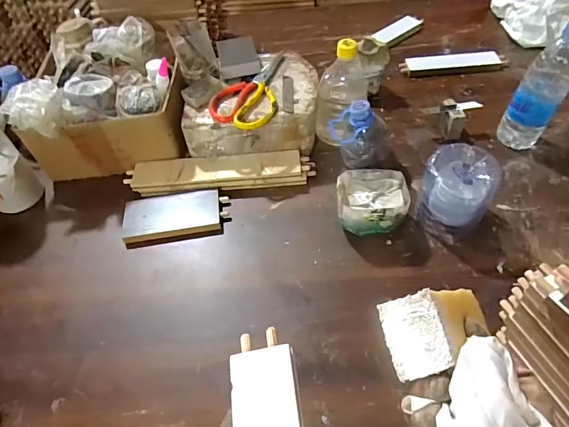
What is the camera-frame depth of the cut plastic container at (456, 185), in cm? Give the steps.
Edges: (460, 142), (460, 227)
True size across the line of sight ≈ 12.4 cm
Apparent size = 227 − 142 = 85 px
Focal length ≈ 390 px
Distance = focal length × true size ÷ apparent size = 390 × 12.4 ÷ 85 = 56.9 cm
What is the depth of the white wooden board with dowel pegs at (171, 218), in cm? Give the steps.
Edges: (121, 226), (220, 208)
True size across the line of sight ≈ 16.5 cm
Apparent size = √((220 − 121)² + (226 − 208)²) = 101 px
Distance = focal length × true size ÷ apparent size = 390 × 16.5 ÷ 101 = 63.7 cm
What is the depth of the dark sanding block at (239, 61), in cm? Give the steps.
Edges: (219, 61), (258, 54)
True size across the line of sight ≈ 7.2 cm
Apparent size = √((258 − 219)² + (61 − 54)²) = 40 px
Distance = focal length × true size ÷ apparent size = 390 × 7.2 ÷ 40 = 70.2 cm
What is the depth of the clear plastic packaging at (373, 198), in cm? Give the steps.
Edges: (336, 202), (410, 202)
True size across the line of sight ≈ 11.2 cm
Apparent size = 410 − 336 = 74 px
Distance = focal length × true size ÷ apparent size = 390 × 11.2 ÷ 74 = 59.0 cm
